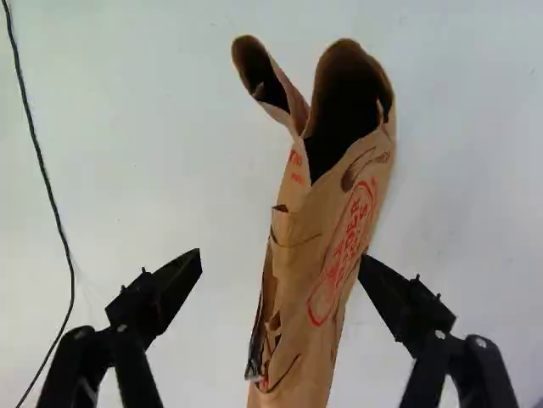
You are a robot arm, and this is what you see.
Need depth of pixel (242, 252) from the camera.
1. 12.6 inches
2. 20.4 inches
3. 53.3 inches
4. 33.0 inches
2
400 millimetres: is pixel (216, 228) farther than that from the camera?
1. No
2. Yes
2
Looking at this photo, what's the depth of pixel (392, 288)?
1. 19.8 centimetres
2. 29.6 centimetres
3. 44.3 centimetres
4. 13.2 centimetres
4
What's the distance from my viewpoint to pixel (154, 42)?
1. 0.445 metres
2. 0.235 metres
1
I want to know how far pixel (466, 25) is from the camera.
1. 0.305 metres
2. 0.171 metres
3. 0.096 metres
1
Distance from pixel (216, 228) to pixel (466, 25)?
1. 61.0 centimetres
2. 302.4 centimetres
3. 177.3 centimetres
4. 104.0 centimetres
1
